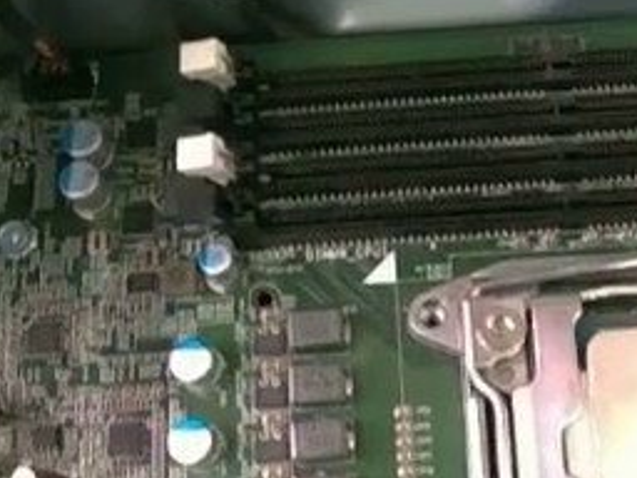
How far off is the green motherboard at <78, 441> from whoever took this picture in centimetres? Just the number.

18.8

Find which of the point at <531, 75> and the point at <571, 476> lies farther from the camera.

point at <531, 75>

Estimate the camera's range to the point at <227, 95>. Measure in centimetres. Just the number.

19.6

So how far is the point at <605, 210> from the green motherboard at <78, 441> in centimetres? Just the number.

10.9

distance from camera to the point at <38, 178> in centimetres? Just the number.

20.8

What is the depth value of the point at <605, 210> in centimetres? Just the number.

18.8

